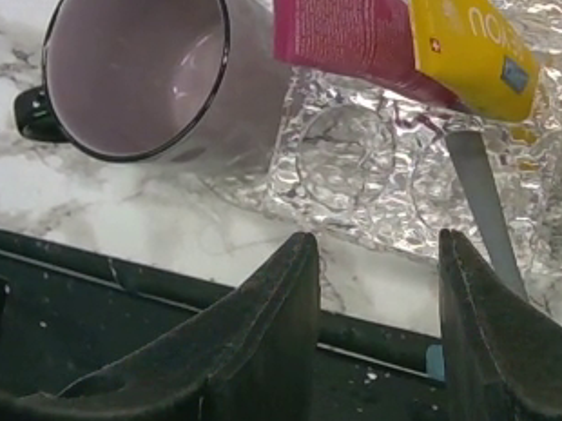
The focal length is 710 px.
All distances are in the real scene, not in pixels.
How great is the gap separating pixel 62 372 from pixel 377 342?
0.593ft

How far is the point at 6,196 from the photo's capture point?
443 millimetres

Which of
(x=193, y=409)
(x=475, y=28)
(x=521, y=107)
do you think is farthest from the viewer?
(x=521, y=107)

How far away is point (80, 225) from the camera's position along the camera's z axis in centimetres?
41.5

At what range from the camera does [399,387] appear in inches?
12.72

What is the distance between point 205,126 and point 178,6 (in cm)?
8.6

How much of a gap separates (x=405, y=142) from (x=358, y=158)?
0.025 meters

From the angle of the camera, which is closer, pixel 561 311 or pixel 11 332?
pixel 561 311

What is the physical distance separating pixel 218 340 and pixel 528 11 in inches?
9.95

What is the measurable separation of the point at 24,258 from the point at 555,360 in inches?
15.57

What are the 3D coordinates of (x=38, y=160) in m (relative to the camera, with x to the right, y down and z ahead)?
(-0.136, -0.029, 0.433)

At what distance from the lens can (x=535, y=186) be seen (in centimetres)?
29.0

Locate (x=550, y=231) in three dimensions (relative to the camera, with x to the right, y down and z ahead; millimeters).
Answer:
(115, 9, 291)

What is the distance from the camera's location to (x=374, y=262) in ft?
1.084

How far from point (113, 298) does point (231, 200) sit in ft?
0.287

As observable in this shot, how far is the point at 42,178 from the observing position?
0.430 meters

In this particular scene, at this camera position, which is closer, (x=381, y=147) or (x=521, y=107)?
(x=521, y=107)

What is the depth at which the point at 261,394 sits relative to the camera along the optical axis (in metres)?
0.095

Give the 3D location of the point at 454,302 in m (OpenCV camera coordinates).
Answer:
(0.027, 0.014, 0.108)

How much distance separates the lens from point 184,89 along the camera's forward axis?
372mm

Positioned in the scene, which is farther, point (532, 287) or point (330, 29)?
point (532, 287)

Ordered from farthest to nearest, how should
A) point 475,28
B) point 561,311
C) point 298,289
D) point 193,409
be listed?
1. point 561,311
2. point 475,28
3. point 298,289
4. point 193,409

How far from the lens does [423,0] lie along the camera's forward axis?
0.557 ft
